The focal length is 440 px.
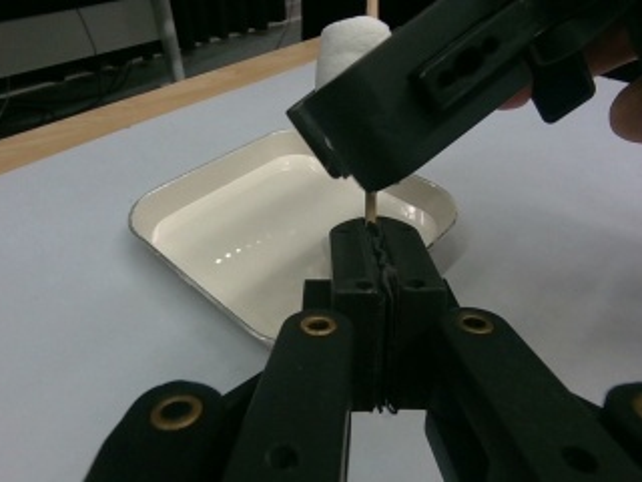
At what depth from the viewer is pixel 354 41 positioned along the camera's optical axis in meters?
0.139

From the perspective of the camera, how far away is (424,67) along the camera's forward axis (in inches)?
3.19

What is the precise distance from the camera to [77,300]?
8.90 inches

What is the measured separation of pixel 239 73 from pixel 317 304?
18.29 inches

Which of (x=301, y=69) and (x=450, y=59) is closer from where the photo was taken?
(x=450, y=59)

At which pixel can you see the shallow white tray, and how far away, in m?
(205, 189), 0.287 m

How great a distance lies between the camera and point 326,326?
7.5cm

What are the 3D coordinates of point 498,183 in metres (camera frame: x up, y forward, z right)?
(0.040, 0.306, 0.126)

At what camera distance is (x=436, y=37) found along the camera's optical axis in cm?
8.2

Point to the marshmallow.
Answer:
(346, 49)

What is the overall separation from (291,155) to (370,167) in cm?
24.5

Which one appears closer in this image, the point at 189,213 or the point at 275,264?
the point at 275,264

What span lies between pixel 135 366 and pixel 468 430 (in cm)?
17.1

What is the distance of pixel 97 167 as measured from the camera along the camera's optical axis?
1.040 ft

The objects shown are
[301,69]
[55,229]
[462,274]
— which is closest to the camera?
[462,274]

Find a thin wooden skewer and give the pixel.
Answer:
(370,205)

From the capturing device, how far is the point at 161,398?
0.199ft

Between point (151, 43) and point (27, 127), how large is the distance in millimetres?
680

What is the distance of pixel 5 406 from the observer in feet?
0.602

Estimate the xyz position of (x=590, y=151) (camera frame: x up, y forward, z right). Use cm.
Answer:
(7.1, 33.9, 21.4)
